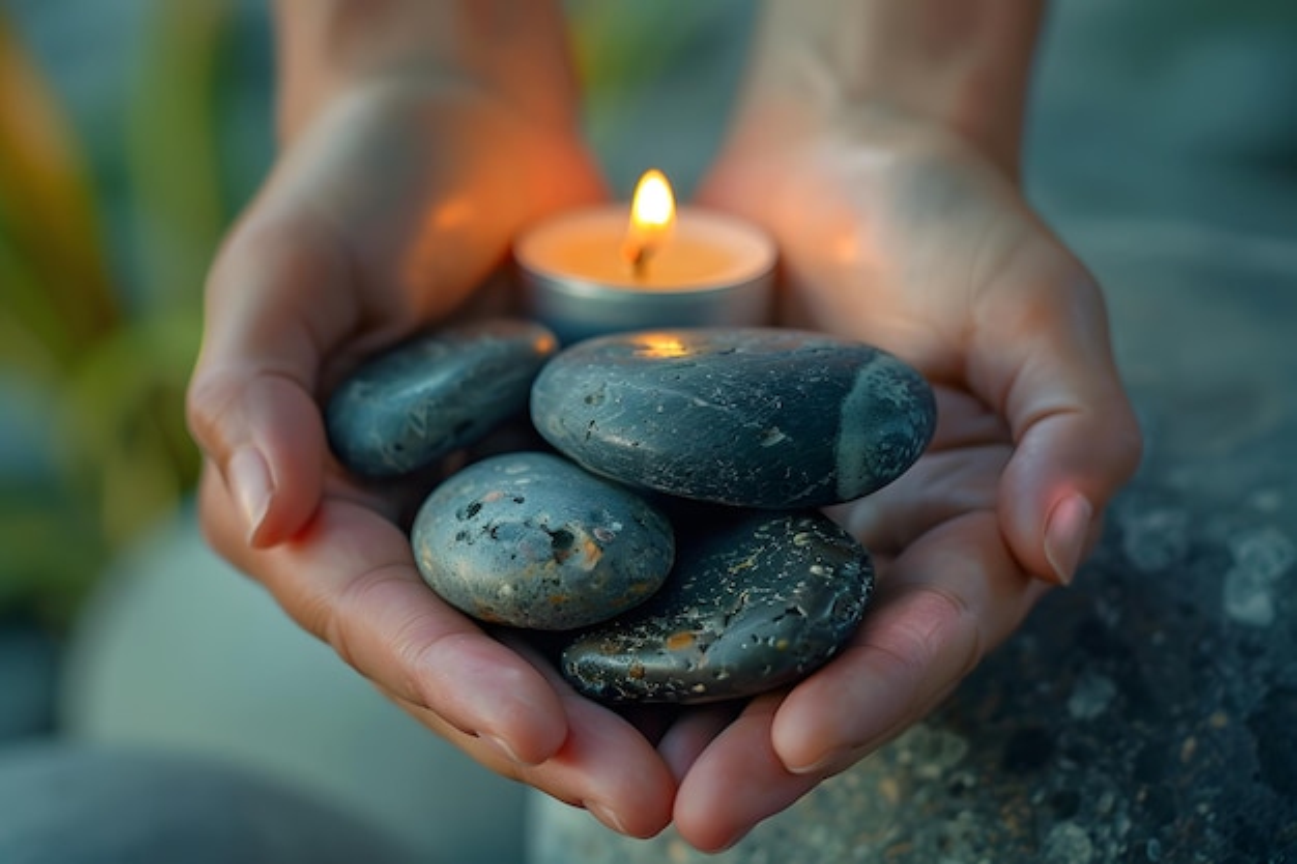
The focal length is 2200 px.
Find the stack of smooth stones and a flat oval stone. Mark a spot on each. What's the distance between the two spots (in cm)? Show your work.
Stack of smooth stones: at (645, 494), depth ≈ 29.6 cm
Flat oval stone: at (738, 415), depth ≈ 28.5 cm
Offset across the image ≈ 1.6 cm
Depth offset = 29.6 - 28.5 = 1.1 cm
Distance = sqrt(offset across the image^2 + depth offset^2) = sqrt(1.6^2 + 1.1^2) = 1.9 cm
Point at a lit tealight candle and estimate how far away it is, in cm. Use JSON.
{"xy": [645, 268], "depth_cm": 34.9}
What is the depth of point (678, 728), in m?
0.27
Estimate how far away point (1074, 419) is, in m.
0.29
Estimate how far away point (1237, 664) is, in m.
0.32
